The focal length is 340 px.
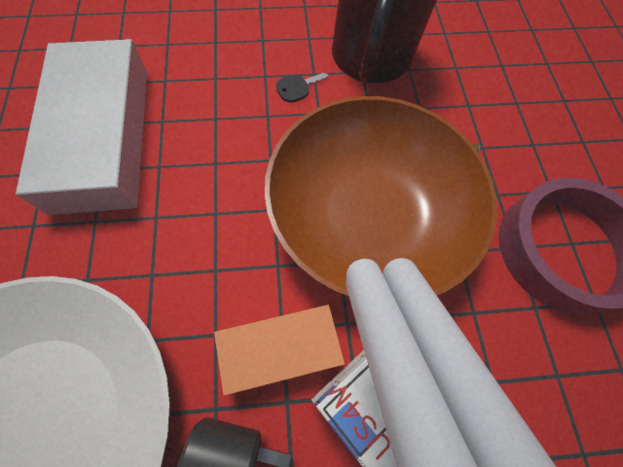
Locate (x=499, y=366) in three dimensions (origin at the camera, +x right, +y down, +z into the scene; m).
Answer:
(0.120, 0.085, 0.226)

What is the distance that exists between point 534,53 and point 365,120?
0.654 ft

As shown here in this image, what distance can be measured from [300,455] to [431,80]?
308 millimetres

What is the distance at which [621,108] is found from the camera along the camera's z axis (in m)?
0.311

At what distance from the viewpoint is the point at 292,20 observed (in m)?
0.327

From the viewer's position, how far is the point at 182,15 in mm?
321

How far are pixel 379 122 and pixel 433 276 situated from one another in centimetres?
12.0

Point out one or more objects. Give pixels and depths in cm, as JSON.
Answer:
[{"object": "block", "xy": [277, 349], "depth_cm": 19.8}, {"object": "mug", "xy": [394, 41], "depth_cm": 26.6}, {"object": "box", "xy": [86, 129], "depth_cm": 23.0}, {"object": "plate", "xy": [28, 382], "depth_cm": 19.9}, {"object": "key", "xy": [296, 87], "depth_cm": 29.4}, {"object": "bowl", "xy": [380, 192], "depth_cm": 26.1}]

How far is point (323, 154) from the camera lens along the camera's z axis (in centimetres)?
25.9

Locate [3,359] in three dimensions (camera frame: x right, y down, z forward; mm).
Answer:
(-189, 77, 202)

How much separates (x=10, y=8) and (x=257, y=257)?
343 millimetres

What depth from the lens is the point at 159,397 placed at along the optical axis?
0.608 feet

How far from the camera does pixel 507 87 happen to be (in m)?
0.312

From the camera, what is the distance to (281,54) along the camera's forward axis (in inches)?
12.21

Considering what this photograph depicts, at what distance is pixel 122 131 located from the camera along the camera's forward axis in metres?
0.232

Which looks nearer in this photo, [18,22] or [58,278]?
[58,278]
